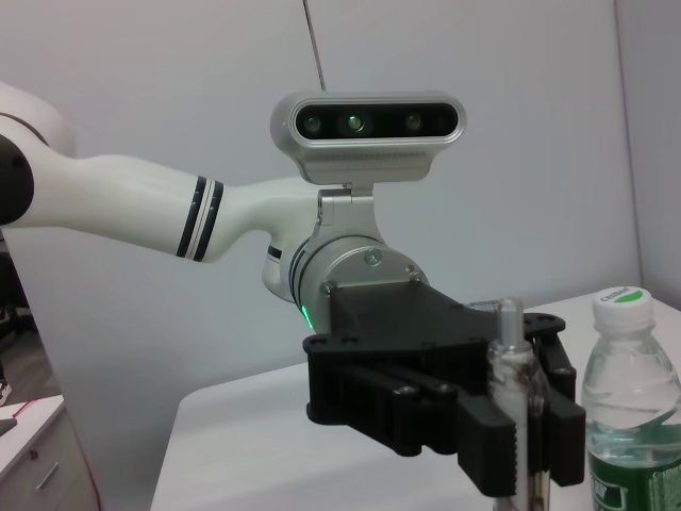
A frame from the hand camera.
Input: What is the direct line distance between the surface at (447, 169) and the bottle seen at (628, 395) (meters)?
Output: 0.477 meters or so.
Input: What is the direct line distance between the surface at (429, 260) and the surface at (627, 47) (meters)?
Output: 0.346 meters or so.
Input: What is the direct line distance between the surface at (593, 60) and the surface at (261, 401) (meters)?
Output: 0.575 meters or so.
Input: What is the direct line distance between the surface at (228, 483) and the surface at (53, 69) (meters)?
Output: 0.484 meters or so.
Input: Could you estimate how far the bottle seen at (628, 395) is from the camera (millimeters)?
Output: About 376 millimeters from the camera.
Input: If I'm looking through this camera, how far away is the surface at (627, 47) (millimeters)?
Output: 774 millimeters from the camera.
